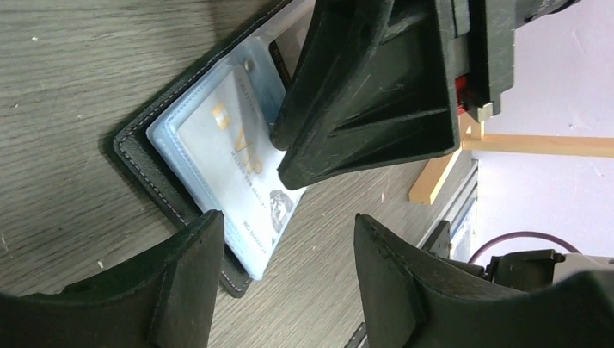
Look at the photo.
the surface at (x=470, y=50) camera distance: 142 mm.
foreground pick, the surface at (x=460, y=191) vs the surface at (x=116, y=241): The surface at (x=116, y=241).
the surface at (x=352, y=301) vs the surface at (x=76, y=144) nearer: The surface at (x=76, y=144).
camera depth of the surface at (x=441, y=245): 486 mm.
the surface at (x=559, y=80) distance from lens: 565 mm.
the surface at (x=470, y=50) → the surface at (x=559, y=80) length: 536 mm.
